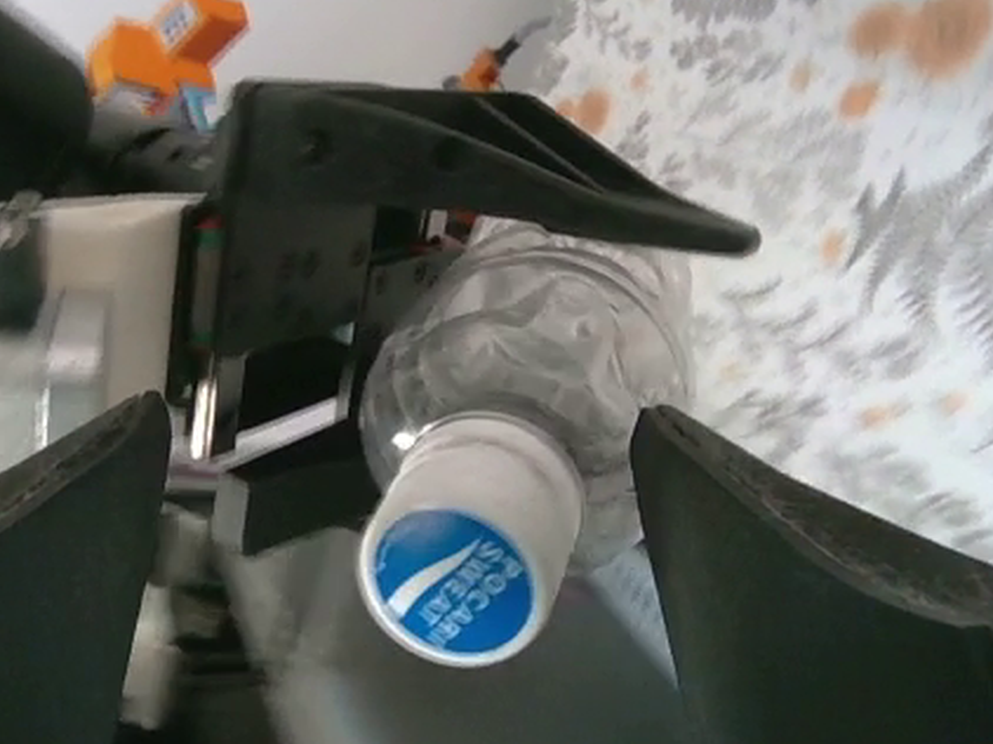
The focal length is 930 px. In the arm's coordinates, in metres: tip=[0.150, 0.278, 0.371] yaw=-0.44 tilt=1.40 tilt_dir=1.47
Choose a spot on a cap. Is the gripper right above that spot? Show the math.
Cap: at (452, 578)
Going straight down, the gripper lands at: (458, 425)
Offset right in the image ≈ 0.011 m
Offset up in the image ≈ -0.025 m
Image right, in the arm's axes = (cos(yaw), sin(yaw)) = (cos(-0.44), sin(-0.44)) = (0.905, -0.426)
Image up, in the arm's axes = (-sin(yaw), cos(yaw)) = (0.426, 0.905)
Move = offset right * image right + offset up * image up = 0.011 * (0.905, -0.426) + (-0.025) * (0.426, 0.905) = (-0.001, -0.027) m
New position = tip + move = (0.150, 0.278) + (-0.001, -0.027) = (0.149, 0.251) m
Length of the move = sqrt((-0.001)^2 + (-0.027)^2) = 0.027 m
Lined up (within 0.02 m)? 0.027 >= 0.02, so no
